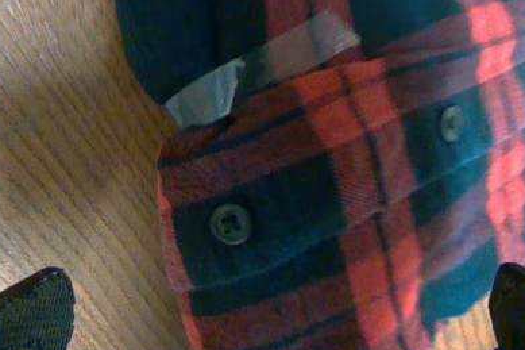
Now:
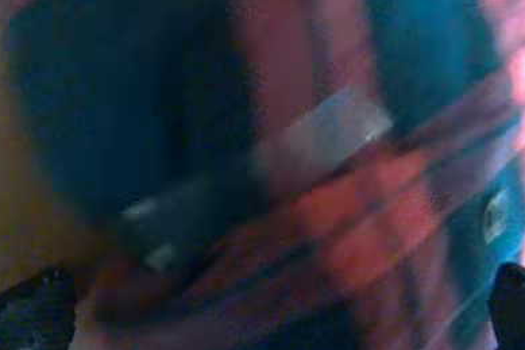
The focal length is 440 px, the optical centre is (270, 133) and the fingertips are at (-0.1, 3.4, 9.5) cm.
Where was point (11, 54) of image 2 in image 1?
out of view
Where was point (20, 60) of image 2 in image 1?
out of view
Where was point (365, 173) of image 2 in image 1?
[339, 68]
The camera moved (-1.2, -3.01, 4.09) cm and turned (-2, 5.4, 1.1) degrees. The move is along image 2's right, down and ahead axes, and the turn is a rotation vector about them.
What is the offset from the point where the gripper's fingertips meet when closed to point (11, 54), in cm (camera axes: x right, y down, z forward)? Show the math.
Match in image 1: out of view, so can't triangulate
Estimated depth ≈ 8.3 cm
Right of the camera = (x - centre x) × depth / focal length = (11 - 270) × 8.3 / 440 = -4.9 cm
Down from the camera = (y - centre y) × depth / focal length = (54 - 133) × 8.3 / 440 = -1.5 cm
From the fingertips = (right, down, depth) - fingertips = (-4.9, -1.5, 8.3) - (-0.1, 3.4, 9.5) = (-4.8, -4.9, -1.2) cm
Between the fingers? no
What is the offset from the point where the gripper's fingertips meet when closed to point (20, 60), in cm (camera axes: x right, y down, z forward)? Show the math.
Match in image 1: out of view, so can't triangulate
Estimated depth ≈ 8.2 cm
Right of the camera = (x - centre x) × depth / focal length = (20 - 270) × 8.2 / 440 = -4.7 cm
Down from the camera = (y - centre y) × depth / focal length = (60 - 133) × 8.2 / 440 = -1.4 cm
From the fingertips = (right, down, depth) - fingertips = (-4.7, -1.4, 8.2) - (-0.1, 3.4, 9.5) = (-4.6, -4.8, -1.3) cm
Between the fingers? no
